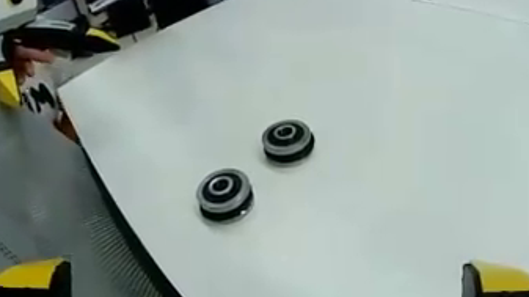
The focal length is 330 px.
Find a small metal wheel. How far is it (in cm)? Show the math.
Pixel: (226, 195)
Opposite edges: (198, 202), (251, 188)
Apparent size = √((251 − 198)² + (202 − 188)²) = 55 px
Physical size ≈ 4.2 cm
Depth = focal length × physical size / apparent size = 330 × 4.2 / 55 = 25.2 cm
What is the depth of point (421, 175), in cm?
23.0
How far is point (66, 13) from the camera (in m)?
3.43
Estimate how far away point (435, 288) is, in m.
0.16
